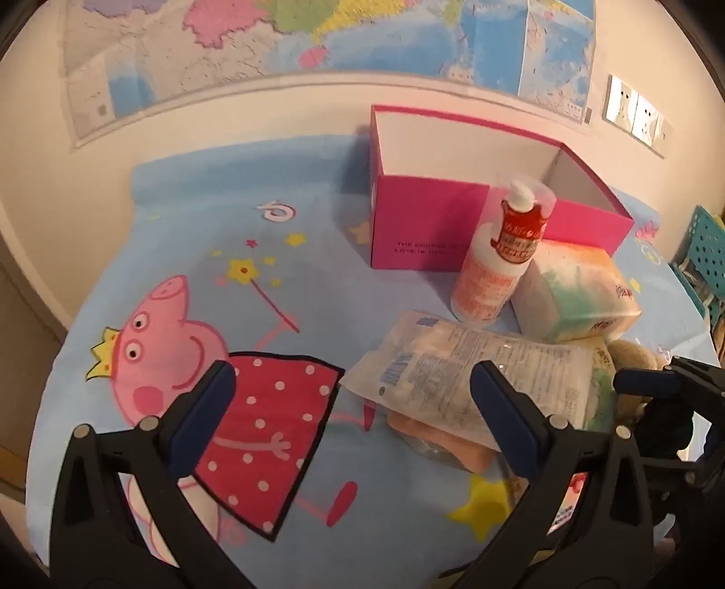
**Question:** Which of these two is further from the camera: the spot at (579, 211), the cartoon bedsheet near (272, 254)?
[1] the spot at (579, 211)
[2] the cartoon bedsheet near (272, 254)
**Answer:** 2

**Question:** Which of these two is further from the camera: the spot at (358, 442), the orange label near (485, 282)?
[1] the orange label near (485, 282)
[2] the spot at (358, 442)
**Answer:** 1

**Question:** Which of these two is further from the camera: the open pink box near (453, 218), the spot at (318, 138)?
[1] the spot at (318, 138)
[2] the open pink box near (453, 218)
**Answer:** 1

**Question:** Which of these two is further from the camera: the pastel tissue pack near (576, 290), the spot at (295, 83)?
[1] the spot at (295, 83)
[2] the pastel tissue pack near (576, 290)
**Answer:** 1

